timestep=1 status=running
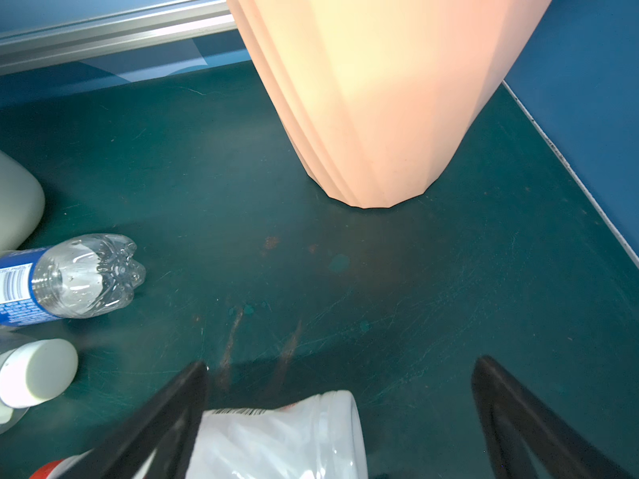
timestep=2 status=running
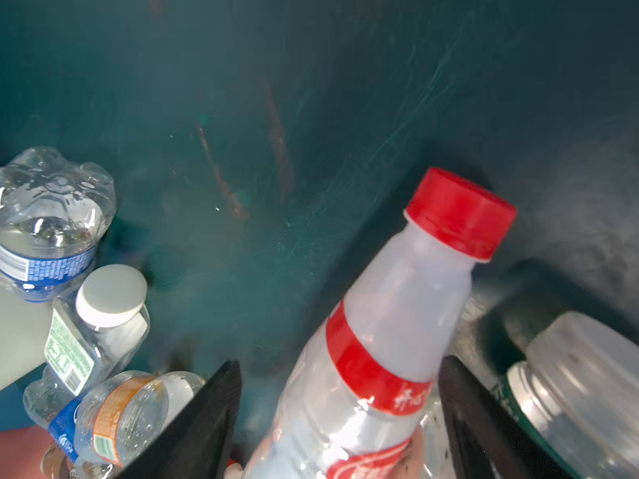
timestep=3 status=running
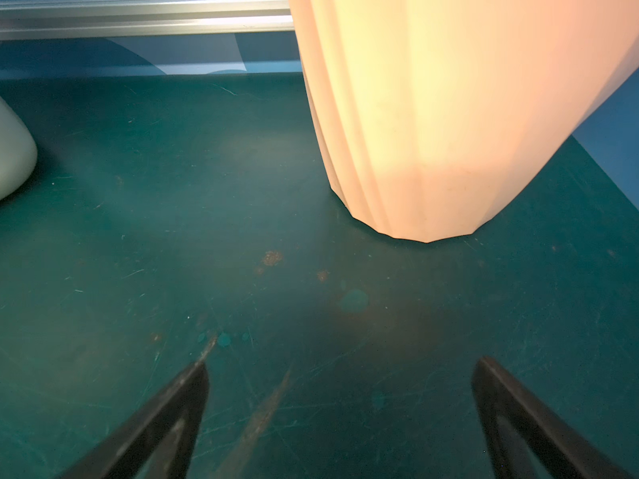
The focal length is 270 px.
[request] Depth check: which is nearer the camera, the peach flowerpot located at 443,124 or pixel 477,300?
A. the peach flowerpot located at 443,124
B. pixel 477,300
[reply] A. the peach flowerpot located at 443,124
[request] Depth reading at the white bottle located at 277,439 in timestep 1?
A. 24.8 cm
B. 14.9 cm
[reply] B. 14.9 cm
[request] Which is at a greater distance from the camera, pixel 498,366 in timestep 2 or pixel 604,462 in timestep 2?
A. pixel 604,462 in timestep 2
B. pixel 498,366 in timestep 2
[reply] B. pixel 498,366 in timestep 2
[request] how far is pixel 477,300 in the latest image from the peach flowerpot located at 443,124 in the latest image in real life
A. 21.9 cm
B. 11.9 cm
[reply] B. 11.9 cm
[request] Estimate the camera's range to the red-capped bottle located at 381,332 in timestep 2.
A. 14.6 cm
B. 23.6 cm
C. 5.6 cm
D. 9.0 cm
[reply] D. 9.0 cm
